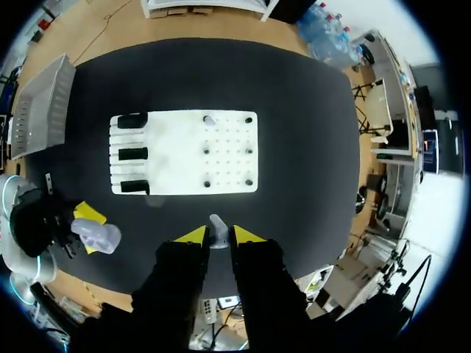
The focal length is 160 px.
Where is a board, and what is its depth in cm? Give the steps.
Location: (185, 165)
Opposite edges: (183, 109), (183, 195)
Size in the image = 195 - 109 = 86 px
Real size: about 15.9 cm
Depth = focal length * real size / size in the image = 160 * 15.9 / 86 = 29.6 cm
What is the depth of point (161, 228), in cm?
28.7
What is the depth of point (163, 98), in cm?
25.9
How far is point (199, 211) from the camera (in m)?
0.30
